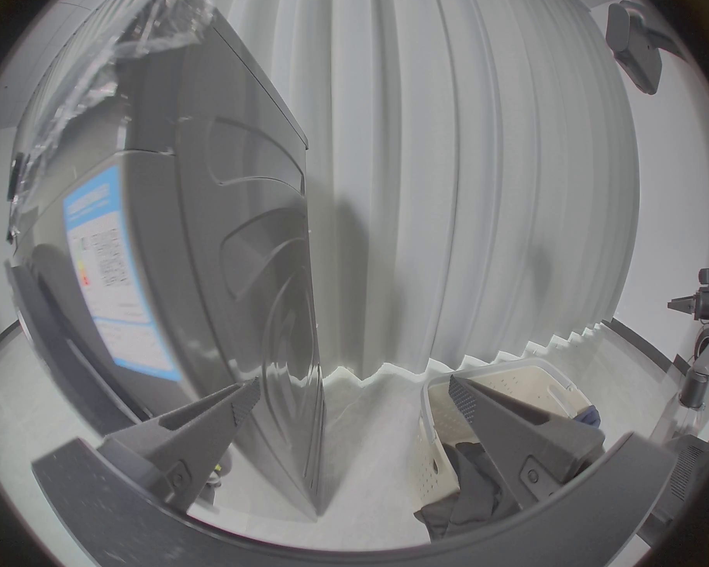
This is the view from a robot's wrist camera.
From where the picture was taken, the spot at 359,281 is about 0.638 meters away.
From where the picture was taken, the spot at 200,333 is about 0.093 meters away.
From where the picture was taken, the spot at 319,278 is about 0.634 meters away.
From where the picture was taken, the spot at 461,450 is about 0.461 meters away.
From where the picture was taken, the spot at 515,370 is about 0.407 meters away.
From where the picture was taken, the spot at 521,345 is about 0.808 meters away.
